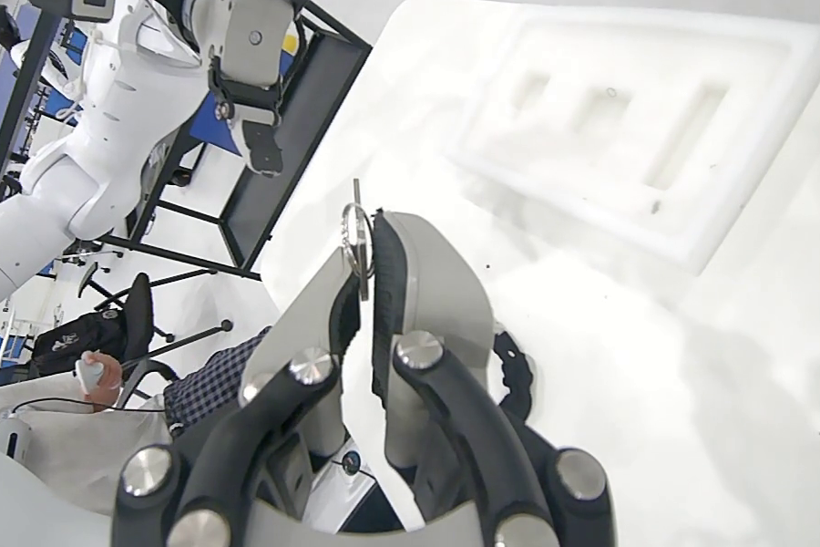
(1) What's the tray near (x=633, y=54)'s width? Tell me briefly.
Solution: Side to side, the width of the tray near (x=633, y=54) is about 0.212 m.
